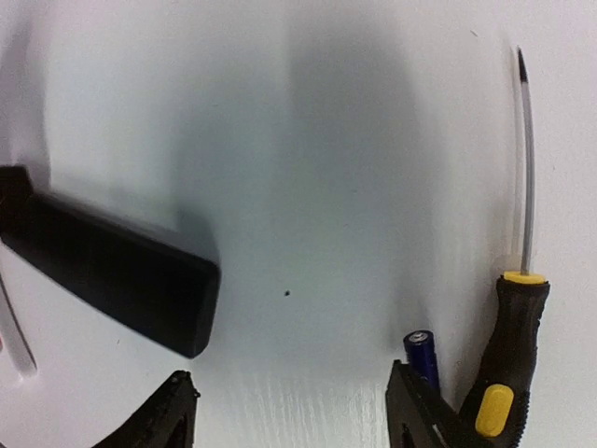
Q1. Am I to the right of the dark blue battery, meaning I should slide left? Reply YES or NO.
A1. NO

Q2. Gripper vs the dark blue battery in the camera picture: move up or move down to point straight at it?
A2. up

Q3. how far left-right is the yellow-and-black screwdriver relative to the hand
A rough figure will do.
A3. right 7 centimetres

